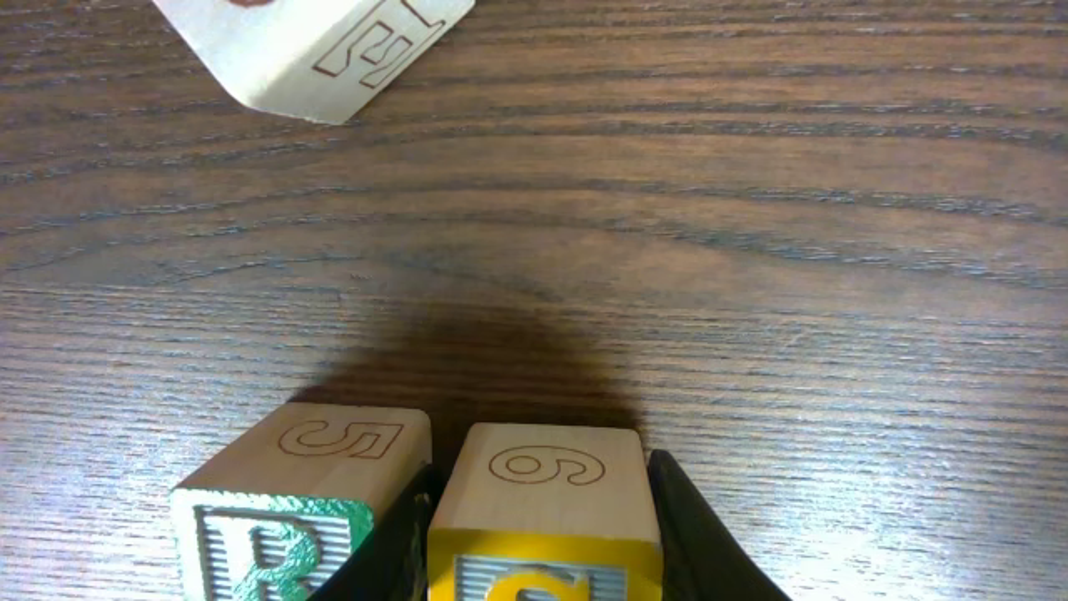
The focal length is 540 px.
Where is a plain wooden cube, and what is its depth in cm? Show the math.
Position in the image: (543, 526)
Edge pixels: (438, 512), (654, 512)
Apparent span = 654 − 438 = 216 px
True span ≈ 3.1 cm
Distance from the camera = focal length × true span ÷ apparent span = 540 × 3.1 ÷ 216 = 7.8 cm
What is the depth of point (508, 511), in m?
0.076
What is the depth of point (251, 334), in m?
0.103
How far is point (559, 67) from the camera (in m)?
0.089
